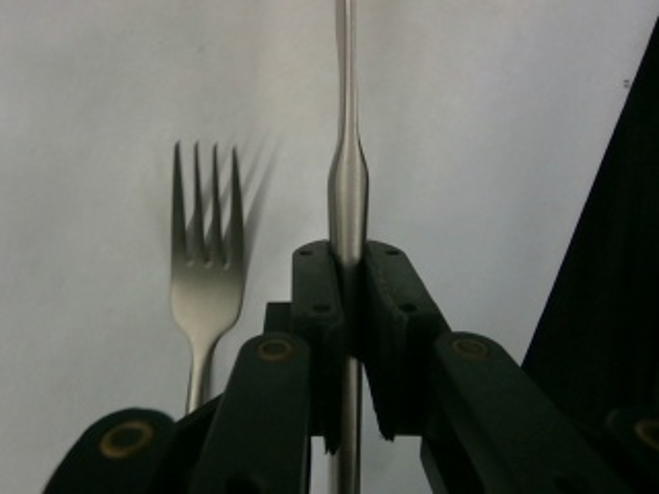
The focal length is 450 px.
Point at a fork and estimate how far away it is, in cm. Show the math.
Location: (206, 278)
Edges: (171, 278), (244, 278)
Span in the image = 244 − 171 = 73 px
Physical span ≈ 2.4 cm
Depth = focal length × physical span / span in the image = 450 × 2.4 / 73 = 14.8 cm
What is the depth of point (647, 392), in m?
0.21
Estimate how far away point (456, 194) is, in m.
0.15
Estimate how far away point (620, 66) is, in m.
0.16
